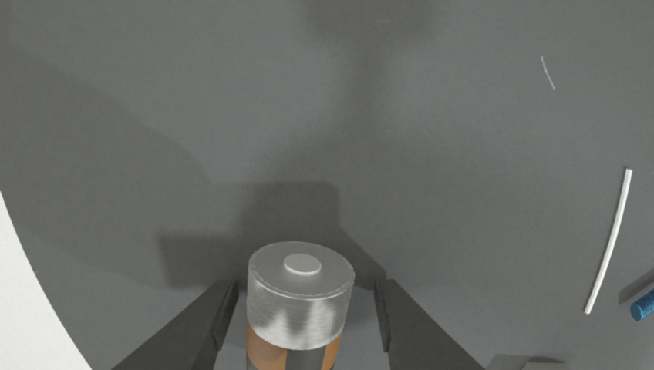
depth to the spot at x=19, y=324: 1.26 meters
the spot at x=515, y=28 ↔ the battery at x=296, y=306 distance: 0.11 meters
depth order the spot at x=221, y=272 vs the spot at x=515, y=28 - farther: the spot at x=221, y=272
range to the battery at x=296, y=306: 0.09 meters
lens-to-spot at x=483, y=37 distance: 0.10 meters
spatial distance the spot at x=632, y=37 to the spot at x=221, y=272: 0.19 meters
